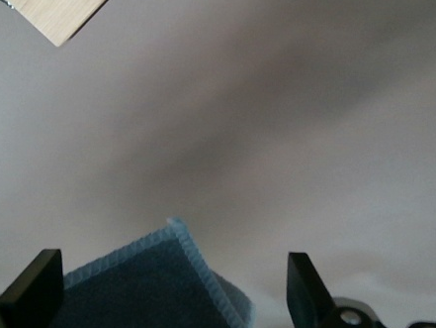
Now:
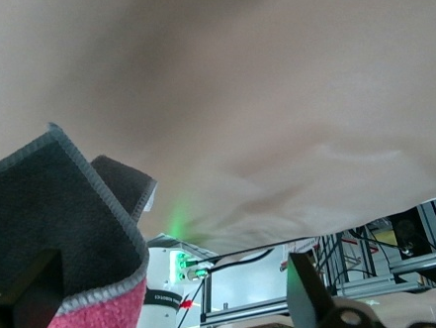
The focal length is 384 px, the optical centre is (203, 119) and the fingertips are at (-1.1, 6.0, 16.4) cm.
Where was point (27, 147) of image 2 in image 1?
[143, 239]
